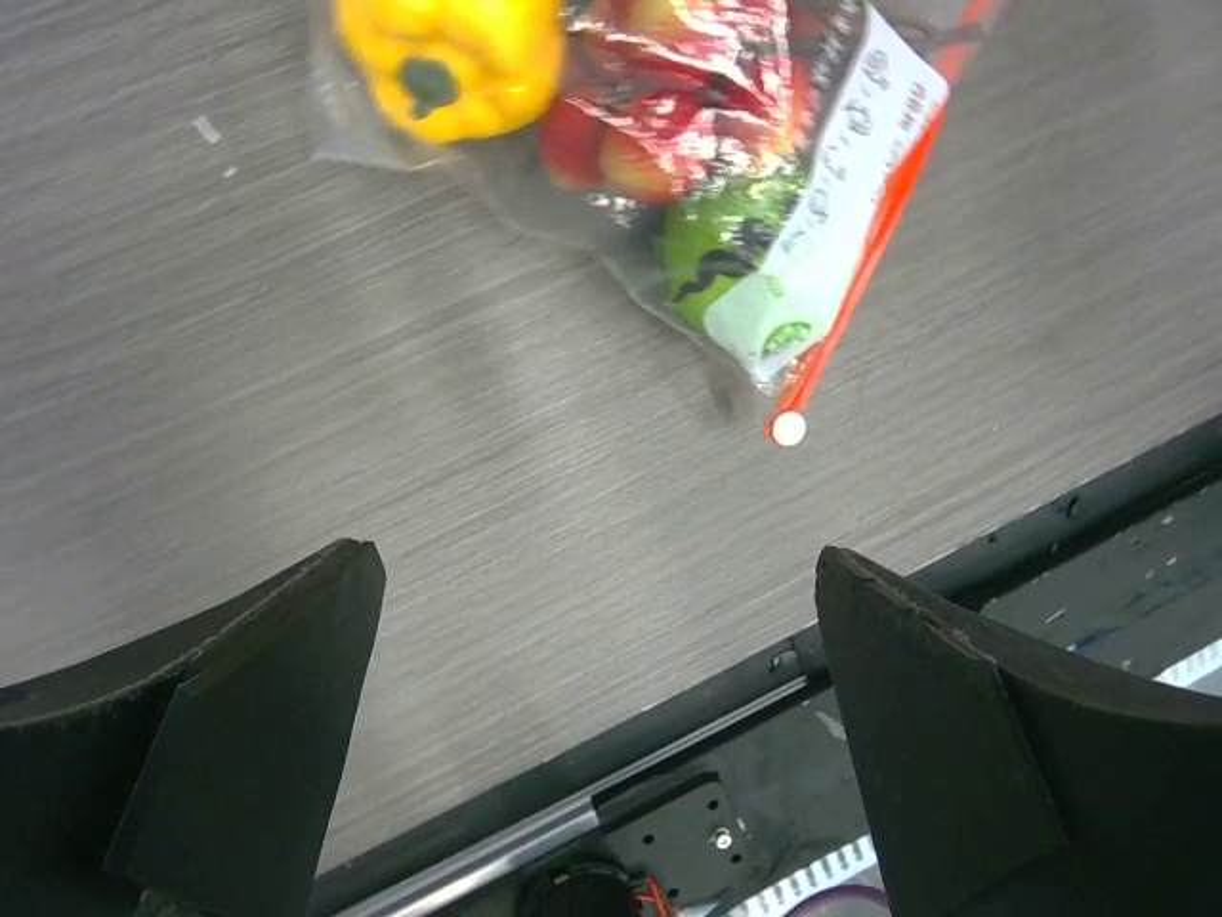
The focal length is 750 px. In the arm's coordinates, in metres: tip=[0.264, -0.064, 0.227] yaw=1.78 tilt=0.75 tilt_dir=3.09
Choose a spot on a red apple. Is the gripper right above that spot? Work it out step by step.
Red apple: pixel (659, 144)
Where the gripper would land: (494, 433)
Offset right in the picture ≈ 0.051 m
Offset up in the picture ≈ 0.111 m
Picture right, in the arm's axes = (cos(yaw), sin(yaw)) = (cos(1.78), sin(1.78)) = (-0.208, 0.978)
Picture up, in the arm's axes = (-sin(yaw), cos(yaw)) = (-0.978, -0.208)
Move = offset right * picture right + offset up * picture up = 0.051 * (-0.208, 0.978) + 0.111 * (-0.978, -0.208) = (-0.119, 0.027) m
Goal = tip + move = (0.264, -0.064) + (-0.119, 0.027) = (0.145, -0.037) m
Distance to move = sqrt((-0.119)^2 + 0.027^2) = 0.122 m
Lined up (within 0.02 m)? 0.122 >= 0.02, so no
